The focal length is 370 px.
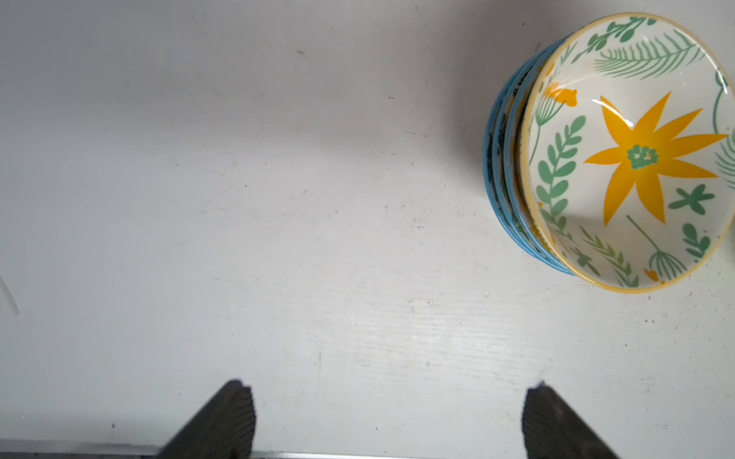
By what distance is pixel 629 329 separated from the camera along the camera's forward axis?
0.278 m

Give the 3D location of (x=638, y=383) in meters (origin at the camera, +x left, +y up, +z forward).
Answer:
(-0.213, -0.112, 0.285)

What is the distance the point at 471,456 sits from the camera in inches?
10.88

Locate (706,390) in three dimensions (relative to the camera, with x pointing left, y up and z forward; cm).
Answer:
(-27.7, -12.2, 29.3)

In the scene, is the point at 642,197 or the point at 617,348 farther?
the point at 617,348

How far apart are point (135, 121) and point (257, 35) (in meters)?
0.086

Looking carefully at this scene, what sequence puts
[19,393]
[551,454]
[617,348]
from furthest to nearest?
[617,348] > [19,393] > [551,454]

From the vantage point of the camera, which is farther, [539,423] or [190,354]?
[190,354]

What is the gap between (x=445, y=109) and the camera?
0.240 meters

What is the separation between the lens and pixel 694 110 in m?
0.175

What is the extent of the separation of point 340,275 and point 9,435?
0.685ft

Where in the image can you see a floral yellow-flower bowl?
[634,150]

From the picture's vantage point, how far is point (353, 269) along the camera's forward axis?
0.249 metres

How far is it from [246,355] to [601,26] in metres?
0.262

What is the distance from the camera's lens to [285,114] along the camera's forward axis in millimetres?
230

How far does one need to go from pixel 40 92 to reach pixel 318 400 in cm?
24.0

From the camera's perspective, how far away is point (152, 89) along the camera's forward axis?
221 millimetres

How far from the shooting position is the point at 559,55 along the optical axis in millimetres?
149
